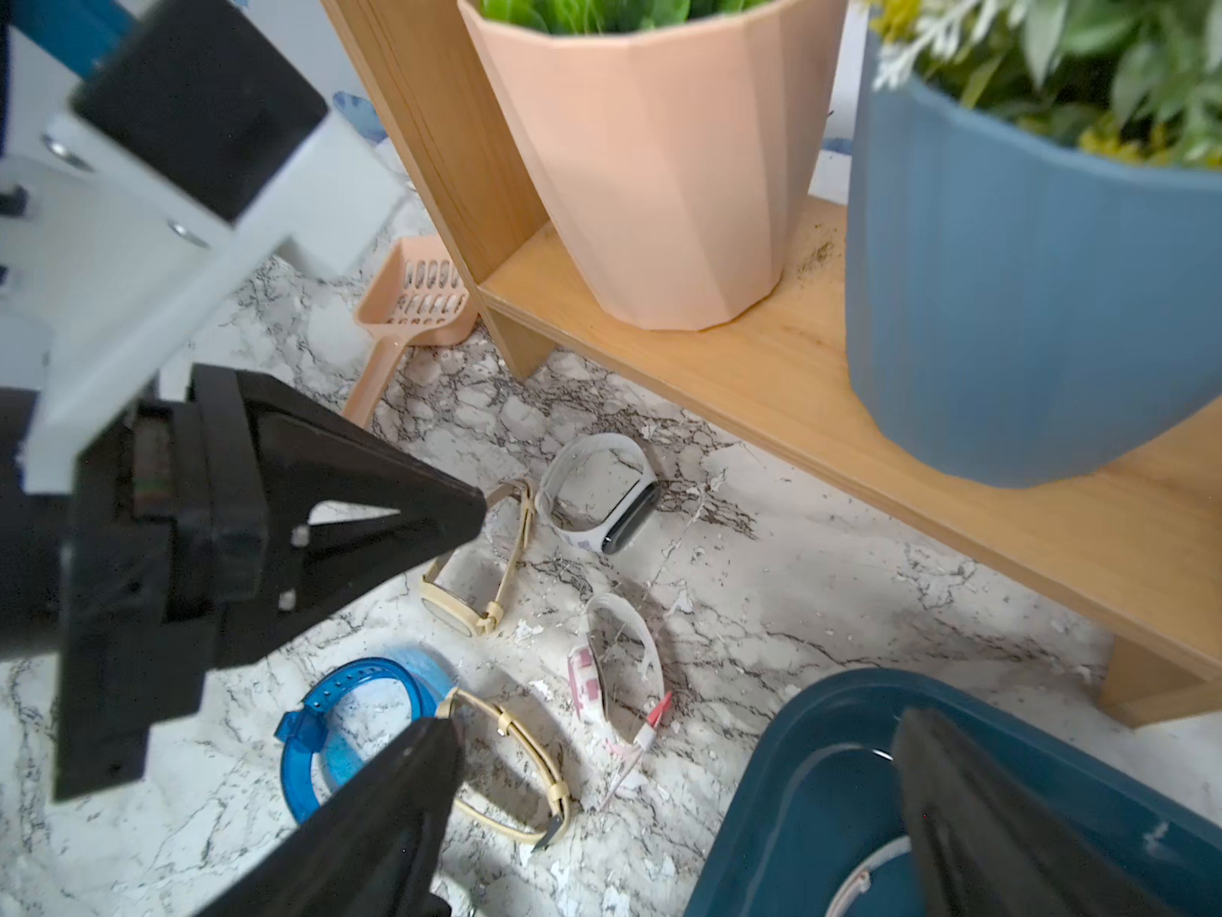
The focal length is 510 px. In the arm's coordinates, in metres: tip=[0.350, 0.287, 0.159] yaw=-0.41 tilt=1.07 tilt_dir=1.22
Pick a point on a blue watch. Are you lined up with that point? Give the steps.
Blue watch: pixel (302, 730)
Going straight down, the gripper lands at: (698, 798)
Offset right in the picture: about -0.182 m
Offset up in the picture: about 0.022 m
Picture right, in the arm's axes = (cos(yaw), sin(yaw)) = (cos(-0.41), sin(-0.41)) = (0.917, -0.399)
Picture up, in the arm's axes = (-sin(yaw), cos(yaw)) = (0.399, 0.917)
Move = offset right * picture right + offset up * picture up = -0.182 * (0.917, -0.399) + 0.022 * (0.399, 0.917) = (-0.158, 0.093) m
New position = tip + move = (0.350, 0.287) + (-0.158, 0.093) = (0.192, 0.380) m
Distance to move = sqrt((-0.158)^2 + 0.093^2) = 0.183 m
Lined up (within 0.02 m)? 0.183 >= 0.02, so no
